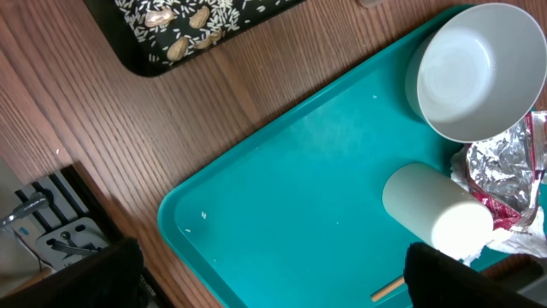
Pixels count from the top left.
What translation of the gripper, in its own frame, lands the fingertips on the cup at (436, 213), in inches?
Move 5.7 inches right, 3.3 inches down and 5.0 inches forward.
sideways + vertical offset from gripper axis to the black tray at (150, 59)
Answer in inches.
You'd move 4.7 inches left and 1.5 inches up.
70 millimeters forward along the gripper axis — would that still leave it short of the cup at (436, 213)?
Yes.
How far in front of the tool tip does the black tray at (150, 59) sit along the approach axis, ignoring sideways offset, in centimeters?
That'd be 21.0 centimeters.
